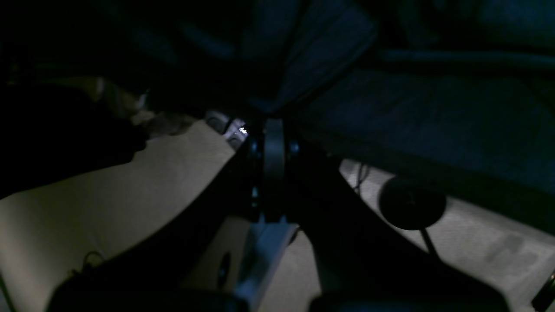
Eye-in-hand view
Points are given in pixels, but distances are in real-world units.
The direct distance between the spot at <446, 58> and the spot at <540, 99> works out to 2in.
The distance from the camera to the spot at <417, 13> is 5in.
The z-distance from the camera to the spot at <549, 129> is 5in.
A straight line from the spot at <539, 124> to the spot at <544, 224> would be 2in long.
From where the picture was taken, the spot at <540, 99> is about 5in away.
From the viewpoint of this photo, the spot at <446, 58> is 5in away.
